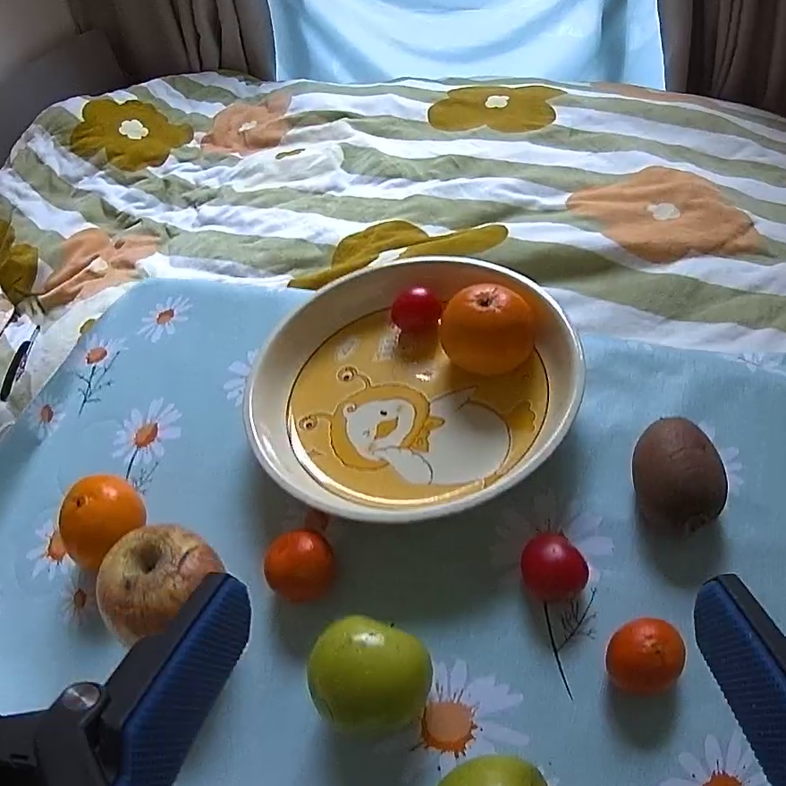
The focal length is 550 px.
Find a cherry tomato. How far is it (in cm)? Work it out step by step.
Location: (553, 565)
Edges: (520, 567), (588, 567)
Size in the image = 588 − 520 = 68 px
True size ≈ 3.2 cm
Distance from the camera = focal length × true size / size in the image = 550 × 3.2 / 68 = 25.9 cm
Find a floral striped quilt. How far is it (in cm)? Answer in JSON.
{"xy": [691, 222], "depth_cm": 71.4}
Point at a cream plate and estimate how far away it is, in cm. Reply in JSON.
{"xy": [364, 424], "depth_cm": 32.6}
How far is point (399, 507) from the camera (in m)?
0.28
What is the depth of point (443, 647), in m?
0.25
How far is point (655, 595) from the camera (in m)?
0.26
